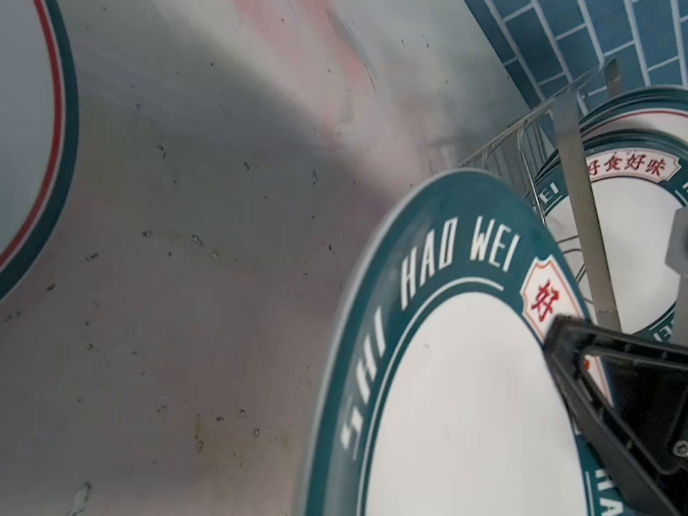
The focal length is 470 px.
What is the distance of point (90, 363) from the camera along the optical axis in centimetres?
15.9

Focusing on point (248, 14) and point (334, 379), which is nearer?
point (334, 379)

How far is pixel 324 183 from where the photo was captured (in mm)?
278

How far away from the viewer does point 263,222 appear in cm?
23.4

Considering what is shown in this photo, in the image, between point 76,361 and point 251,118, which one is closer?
point 76,361

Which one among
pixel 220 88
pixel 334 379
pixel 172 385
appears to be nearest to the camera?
pixel 334 379

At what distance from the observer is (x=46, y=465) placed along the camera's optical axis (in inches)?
5.56

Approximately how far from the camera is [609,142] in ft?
1.239

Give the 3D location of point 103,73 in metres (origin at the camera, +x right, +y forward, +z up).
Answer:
(-0.087, 0.191, 0.060)

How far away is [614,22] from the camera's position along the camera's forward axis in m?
0.589

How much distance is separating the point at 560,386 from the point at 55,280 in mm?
177

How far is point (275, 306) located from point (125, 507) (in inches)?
4.00

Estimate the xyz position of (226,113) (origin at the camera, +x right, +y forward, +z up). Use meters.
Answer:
(-0.053, 0.234, 0.059)

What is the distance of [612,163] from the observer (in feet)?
1.237

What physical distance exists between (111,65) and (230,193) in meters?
0.060

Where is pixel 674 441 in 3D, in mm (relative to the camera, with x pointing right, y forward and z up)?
(119, 153, -61)

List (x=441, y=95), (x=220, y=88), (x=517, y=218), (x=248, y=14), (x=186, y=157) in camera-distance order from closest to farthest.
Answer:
(x=517, y=218), (x=186, y=157), (x=220, y=88), (x=248, y=14), (x=441, y=95)

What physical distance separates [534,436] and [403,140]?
252 mm

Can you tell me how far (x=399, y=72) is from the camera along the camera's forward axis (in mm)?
377

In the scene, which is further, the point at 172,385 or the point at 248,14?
the point at 248,14

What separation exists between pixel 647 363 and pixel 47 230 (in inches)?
8.27

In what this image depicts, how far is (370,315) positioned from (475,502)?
3.03 inches

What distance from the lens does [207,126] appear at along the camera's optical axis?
22.3 centimetres
